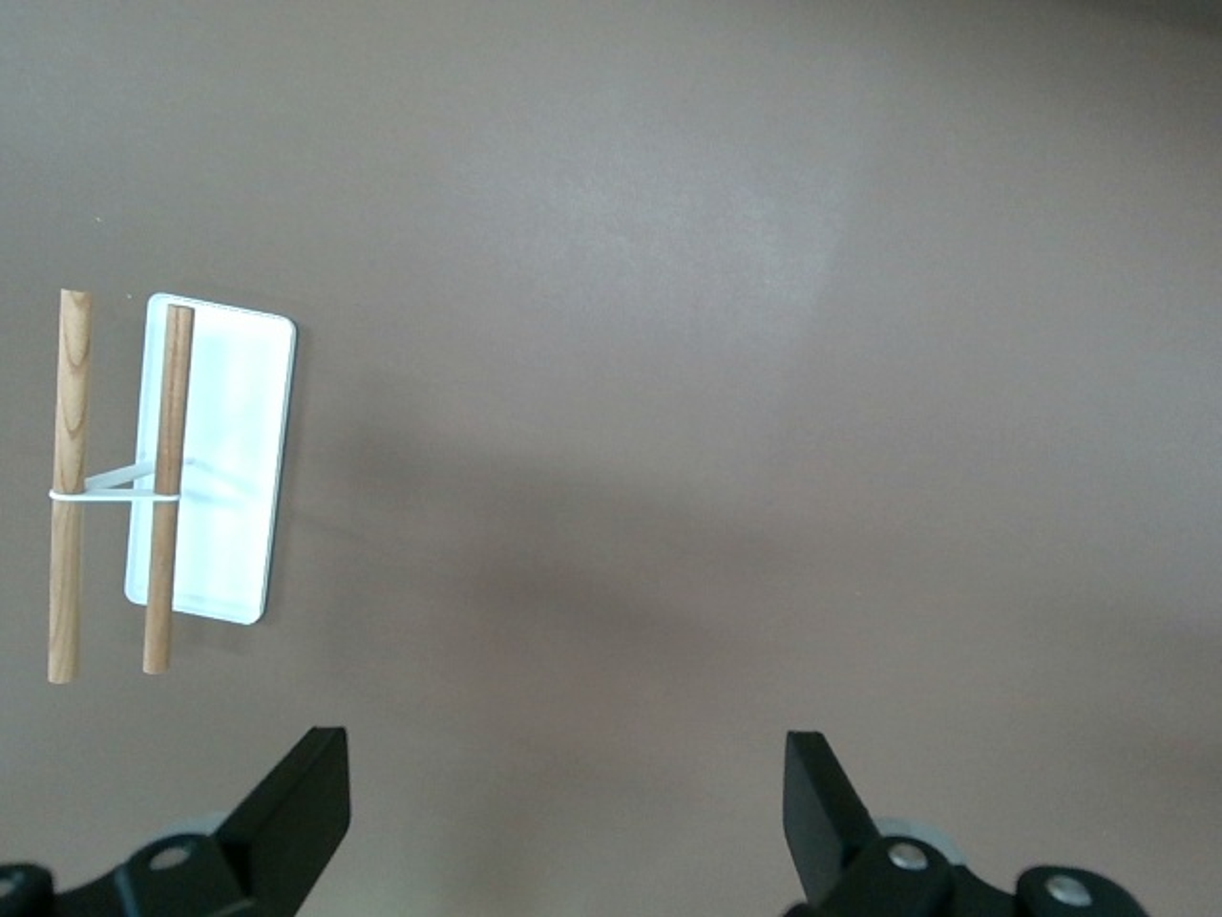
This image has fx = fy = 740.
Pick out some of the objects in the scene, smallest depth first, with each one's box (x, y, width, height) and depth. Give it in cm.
1. wooden rod: [48, 290, 44, 394]; 40.6 cm
2. wooden rod: [143, 306, 52, 368]; 43.5 cm
3. white plastic tray: [126, 294, 170, 331]; 53.2 cm

